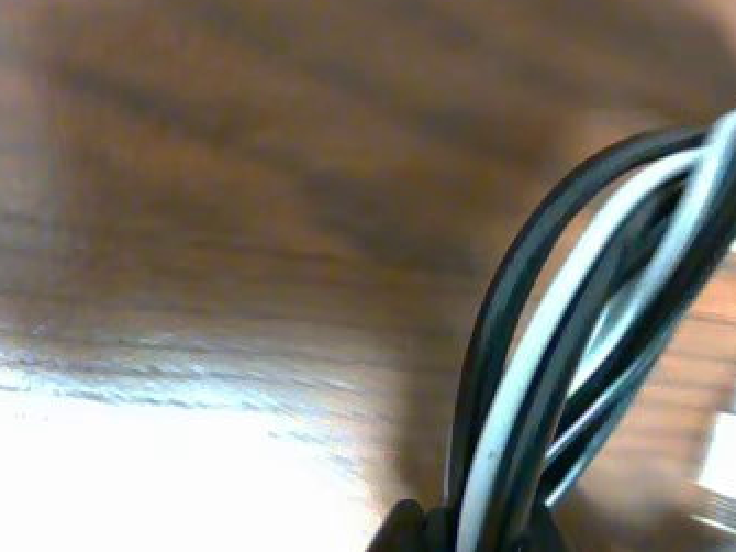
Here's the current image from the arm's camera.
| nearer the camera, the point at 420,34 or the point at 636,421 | The point at 420,34. |
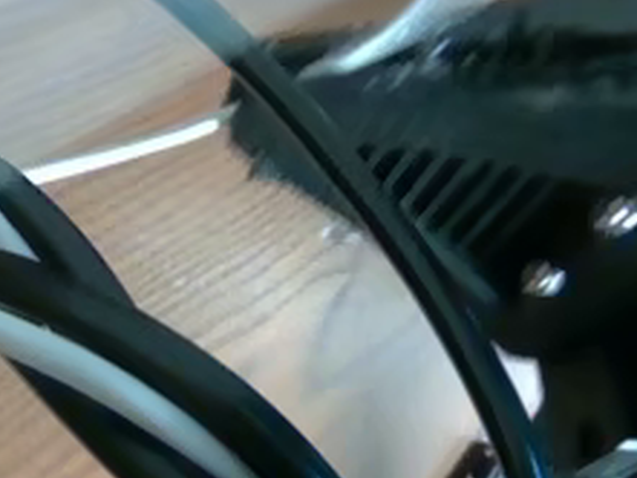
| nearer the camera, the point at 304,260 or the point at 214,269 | The point at 214,269. |
